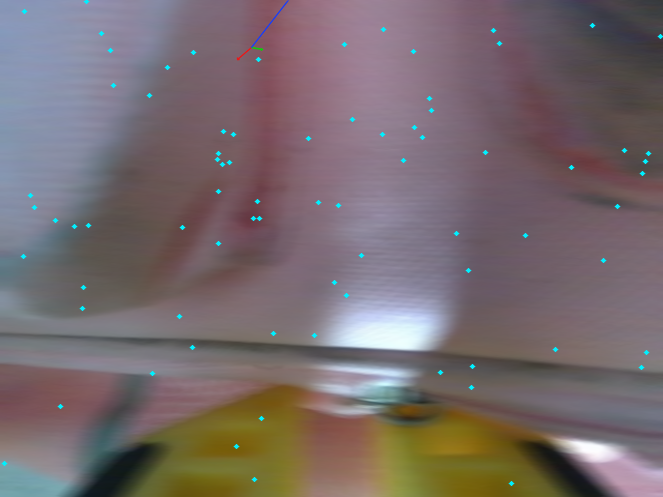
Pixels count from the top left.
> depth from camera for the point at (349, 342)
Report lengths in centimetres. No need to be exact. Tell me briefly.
7 centimetres from the camera.
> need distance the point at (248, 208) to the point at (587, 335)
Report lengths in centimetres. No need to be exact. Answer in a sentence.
It's about 6 centimetres.
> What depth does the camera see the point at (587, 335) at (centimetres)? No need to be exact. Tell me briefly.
Close to 6 centimetres.
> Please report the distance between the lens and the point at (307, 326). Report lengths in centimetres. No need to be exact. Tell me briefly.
Close to 7 centimetres.
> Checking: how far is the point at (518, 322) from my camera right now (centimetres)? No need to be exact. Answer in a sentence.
It's 6 centimetres away.
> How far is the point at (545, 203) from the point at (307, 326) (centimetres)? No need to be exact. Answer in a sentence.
I get 4 centimetres.
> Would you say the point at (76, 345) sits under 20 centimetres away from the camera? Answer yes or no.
yes
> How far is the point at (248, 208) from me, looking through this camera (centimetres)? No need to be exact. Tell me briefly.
7 centimetres from the camera.
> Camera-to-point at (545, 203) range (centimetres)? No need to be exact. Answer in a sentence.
It's 6 centimetres away.
